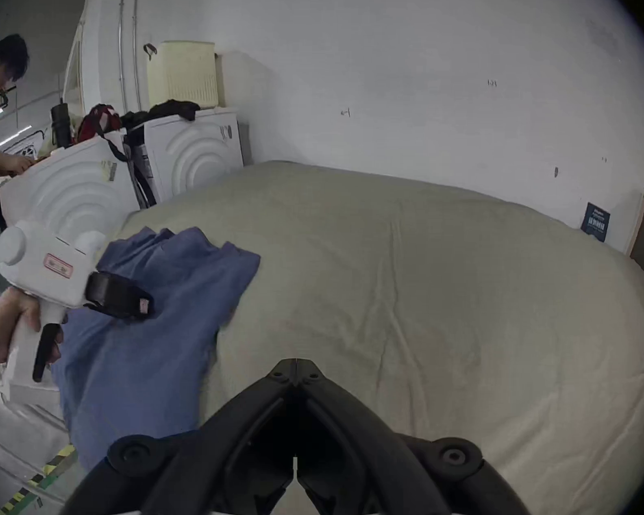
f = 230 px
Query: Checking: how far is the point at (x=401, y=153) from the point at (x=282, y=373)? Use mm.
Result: 1042 millimeters
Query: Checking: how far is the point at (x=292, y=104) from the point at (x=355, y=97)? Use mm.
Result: 345 millimeters
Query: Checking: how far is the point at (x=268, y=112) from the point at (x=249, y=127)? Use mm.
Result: 182 millimeters
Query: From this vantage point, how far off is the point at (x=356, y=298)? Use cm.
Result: 29.9 centimeters
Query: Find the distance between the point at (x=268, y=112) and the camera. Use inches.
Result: 43.8 inches
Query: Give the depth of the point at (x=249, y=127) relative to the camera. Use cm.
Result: 122.4 centimeters
